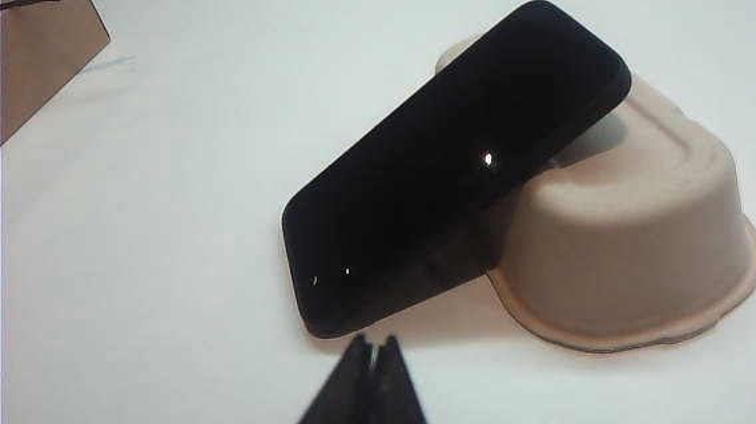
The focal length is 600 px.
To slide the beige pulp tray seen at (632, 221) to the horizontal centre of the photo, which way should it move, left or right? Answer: left
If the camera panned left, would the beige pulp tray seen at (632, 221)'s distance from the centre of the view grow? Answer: yes
